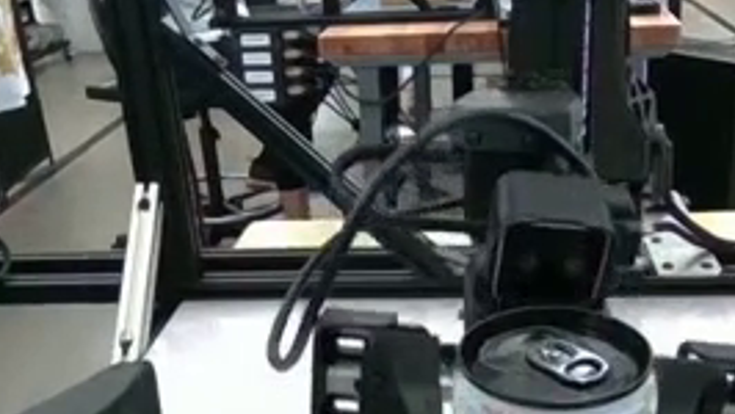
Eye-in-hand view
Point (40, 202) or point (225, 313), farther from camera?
Between point (40, 202) and point (225, 313), the one lying at greater depth is point (40, 202).
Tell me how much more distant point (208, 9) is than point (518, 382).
Measured from the camera, point (208, 9) sits behind point (518, 382) by 2.2 meters.
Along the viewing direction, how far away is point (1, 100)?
The distance from the camera to point (1, 100) is 4.0 meters.
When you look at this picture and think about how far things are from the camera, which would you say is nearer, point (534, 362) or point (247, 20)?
Of the two, point (534, 362) and point (247, 20), the one nearest the camera is point (534, 362).
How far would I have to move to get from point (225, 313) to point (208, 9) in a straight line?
Point (208, 9) lies at a distance from point (225, 313) of about 1.8 meters.
